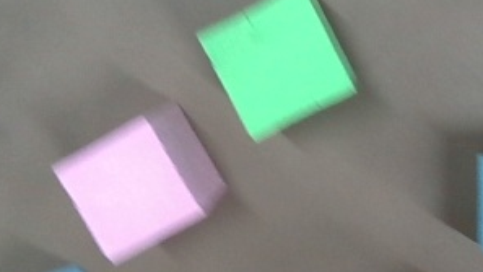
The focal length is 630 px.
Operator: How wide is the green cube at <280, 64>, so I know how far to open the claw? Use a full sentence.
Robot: The real width of the green cube at <280, 64> is roughly 6.2 centimeters.
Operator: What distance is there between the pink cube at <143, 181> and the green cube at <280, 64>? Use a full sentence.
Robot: Measured in 3D, the distance from the pink cube at <143, 181> to the green cube at <280, 64> is 9.9 centimeters.
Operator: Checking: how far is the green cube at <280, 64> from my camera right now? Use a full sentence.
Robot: From the look of it, the green cube at <280, 64> is 32.4 centimeters from the camera.
